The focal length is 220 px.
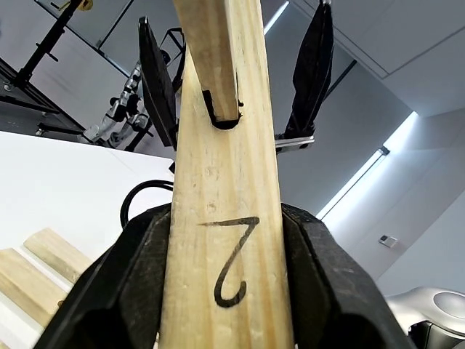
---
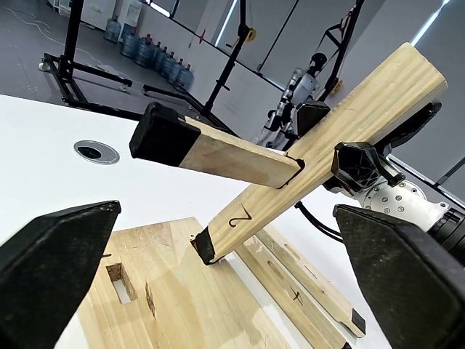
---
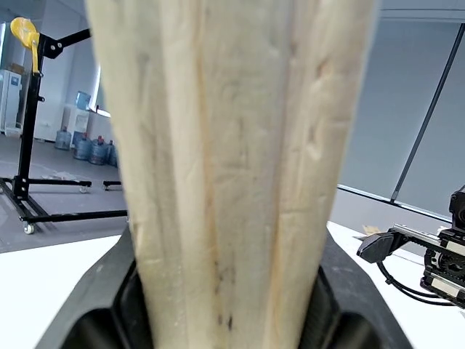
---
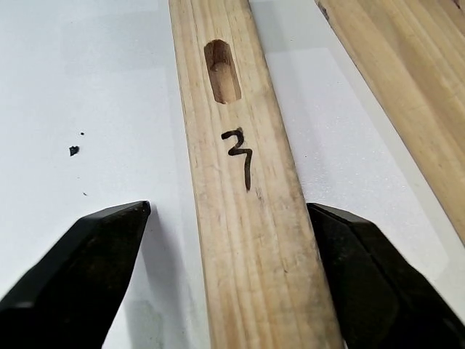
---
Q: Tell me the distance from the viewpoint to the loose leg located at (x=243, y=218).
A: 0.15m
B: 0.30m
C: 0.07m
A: C
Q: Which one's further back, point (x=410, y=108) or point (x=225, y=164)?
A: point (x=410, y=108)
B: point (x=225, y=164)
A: A
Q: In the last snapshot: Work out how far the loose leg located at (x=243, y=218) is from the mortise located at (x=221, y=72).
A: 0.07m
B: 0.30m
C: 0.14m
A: A
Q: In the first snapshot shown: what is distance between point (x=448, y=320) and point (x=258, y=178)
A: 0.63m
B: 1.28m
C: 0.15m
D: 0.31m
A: D
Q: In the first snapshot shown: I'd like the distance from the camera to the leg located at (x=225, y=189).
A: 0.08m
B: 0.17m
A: A
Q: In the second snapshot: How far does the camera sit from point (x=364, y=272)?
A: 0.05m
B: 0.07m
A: B
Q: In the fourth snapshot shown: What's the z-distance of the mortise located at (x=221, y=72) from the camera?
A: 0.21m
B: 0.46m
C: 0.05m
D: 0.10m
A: D
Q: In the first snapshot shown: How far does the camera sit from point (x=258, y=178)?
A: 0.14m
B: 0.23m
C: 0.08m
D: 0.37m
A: C
